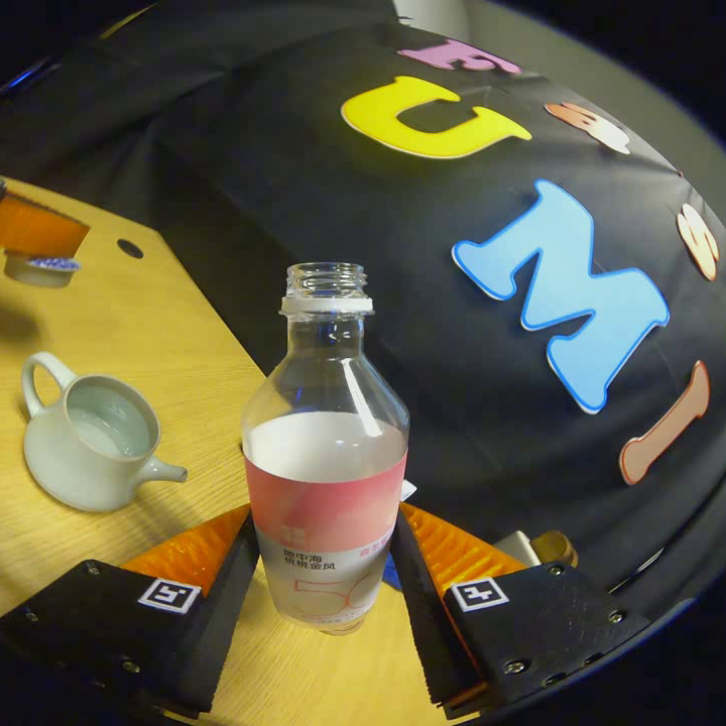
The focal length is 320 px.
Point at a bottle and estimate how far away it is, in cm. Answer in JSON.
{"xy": [327, 419], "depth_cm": 8.7}
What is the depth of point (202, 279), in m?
0.53
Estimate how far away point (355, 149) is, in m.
0.43
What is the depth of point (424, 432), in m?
0.46
